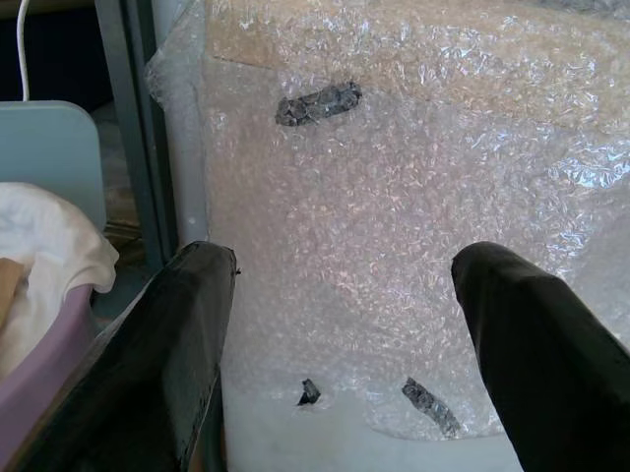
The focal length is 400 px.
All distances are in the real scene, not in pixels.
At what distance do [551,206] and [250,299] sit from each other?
229 mm

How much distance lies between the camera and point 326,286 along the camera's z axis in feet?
0.957

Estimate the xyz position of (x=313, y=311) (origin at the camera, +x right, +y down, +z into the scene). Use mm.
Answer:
(-2, 62, 306)

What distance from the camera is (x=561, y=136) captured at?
214mm

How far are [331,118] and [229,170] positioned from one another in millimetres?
88

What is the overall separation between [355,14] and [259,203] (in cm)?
13.5

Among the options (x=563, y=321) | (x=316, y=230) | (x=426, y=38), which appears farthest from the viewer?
(x=316, y=230)

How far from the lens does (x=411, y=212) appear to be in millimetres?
251

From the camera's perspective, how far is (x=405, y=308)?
280mm

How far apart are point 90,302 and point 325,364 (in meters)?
0.203

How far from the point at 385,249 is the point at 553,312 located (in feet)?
0.650

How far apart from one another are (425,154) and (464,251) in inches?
5.64

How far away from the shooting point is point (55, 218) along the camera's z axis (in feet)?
1.224

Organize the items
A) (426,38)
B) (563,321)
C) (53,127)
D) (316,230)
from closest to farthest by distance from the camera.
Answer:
1. (563,321)
2. (426,38)
3. (316,230)
4. (53,127)

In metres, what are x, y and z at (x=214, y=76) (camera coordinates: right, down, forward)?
(-0.066, -0.099, 0.255)

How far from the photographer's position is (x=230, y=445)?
61.3 centimetres

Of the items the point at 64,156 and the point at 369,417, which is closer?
the point at 369,417

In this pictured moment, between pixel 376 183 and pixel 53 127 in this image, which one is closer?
pixel 376 183

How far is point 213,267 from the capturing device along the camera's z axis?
8.5cm

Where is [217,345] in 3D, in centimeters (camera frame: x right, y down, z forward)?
(-2.2, 2.5, 8.8)

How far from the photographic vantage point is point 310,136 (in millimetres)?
247

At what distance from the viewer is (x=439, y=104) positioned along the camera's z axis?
22.1 cm

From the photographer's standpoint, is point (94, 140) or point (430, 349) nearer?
point (430, 349)
